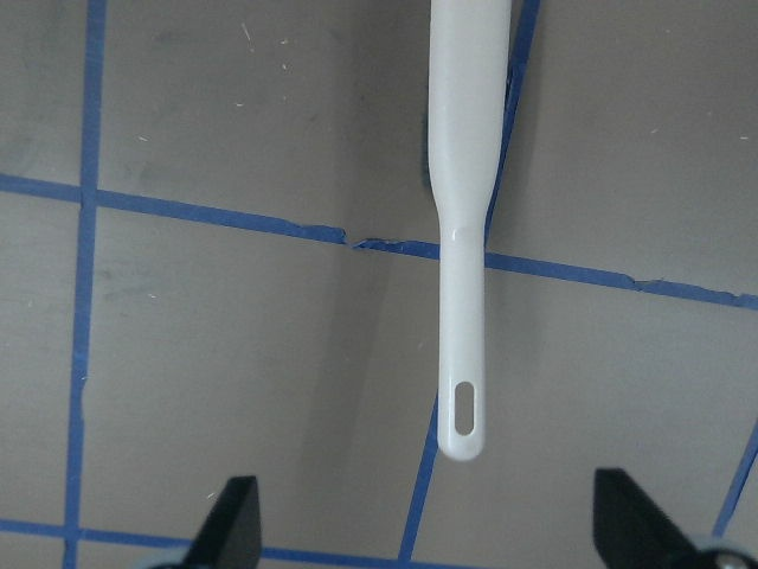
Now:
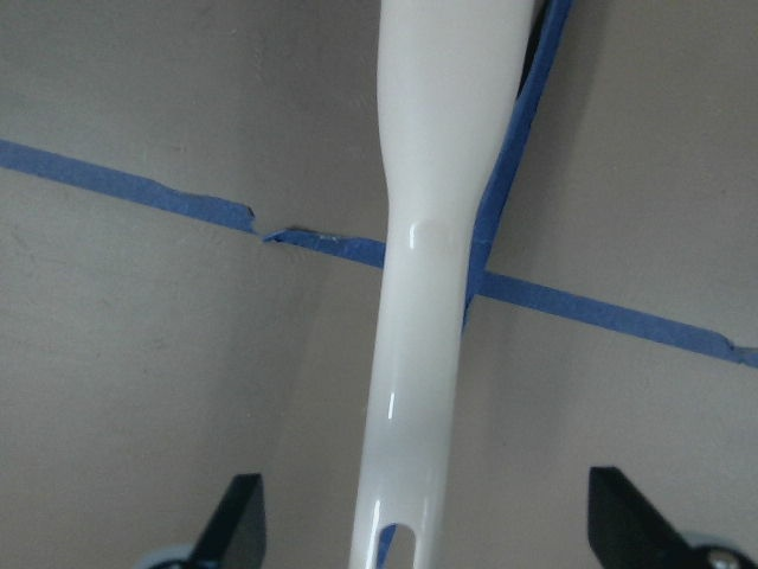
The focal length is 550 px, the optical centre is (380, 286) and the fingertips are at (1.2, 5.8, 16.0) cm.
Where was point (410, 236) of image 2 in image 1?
[453, 237]
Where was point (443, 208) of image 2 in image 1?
[469, 221]
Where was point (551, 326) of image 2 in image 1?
[527, 281]
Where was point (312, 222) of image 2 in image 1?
[380, 234]
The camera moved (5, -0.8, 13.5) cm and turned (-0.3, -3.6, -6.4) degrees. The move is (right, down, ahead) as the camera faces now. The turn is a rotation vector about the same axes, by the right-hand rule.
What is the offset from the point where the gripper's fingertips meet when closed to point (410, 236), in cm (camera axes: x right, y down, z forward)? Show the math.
Same point in image 1: (453, 237)
Lens distortion: small
With the camera's turn undone = (453, 237) rotated by (0.3, 3.6, 6.4) degrees = (494, 244)
Parallax in x = 494 - 410 = 84 px
Pixels from centre = 494 - 380 = 114 px
Depth = (focal length × move right - pixels from centre × move ahead) / parallax = (550 × 5 - 114 × 13.5) / 84 = (2750 - 1539) / 84 = 1211 / 84 = 14.4 cm
Right of the camera = (x - centre x) × depth / focal length = (410 - 380) × 14.4 / 550 = 0.8 cm
Down from the camera = (y - centre y) × depth / focal length = (236 - 286) × 14.4 / 550 = -1.3 cm
From the fingertips = (right, down, depth) - fingertips = (0.8, -1.3, 14.4) - (1.2, 5.8, 16.0) = (-0.4, -7.1, -1.6) cm
Between the fingers? no
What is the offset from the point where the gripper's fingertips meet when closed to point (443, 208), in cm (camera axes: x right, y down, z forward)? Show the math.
Same point in image 1: (469, 221)
Lens distortion: small
With the camera's turn undone = (469, 221) rotated by (0.3, 3.6, 6.4) degrees = (512, 230)
Parallax in x = 512 - 443 = 69 px
Pixels from centre = 512 - 380 = 132 px
Depth = (focal length × move right - pixels from centre × move ahead) / parallax = (550 × 5 - 132 × 13.5) / 69 = (2750 - 1782) / 69 = 968 / 69 = 14.0 cm
Right of the camera = (x - centre x) × depth / focal length = (443 - 380) × 14.0 / 550 = 1.6 cm
Down from the camera = (y - centre y) × depth / focal length = (208 - 286) × 14.0 / 550 = -2.0 cm
From the fingertips = (right, down, depth) - fingertips = (1.6, -2.0, 14.0) - (1.2, 5.8, 16.0) = (0.4, -7.8, -2.0) cm
Between the fingers? no
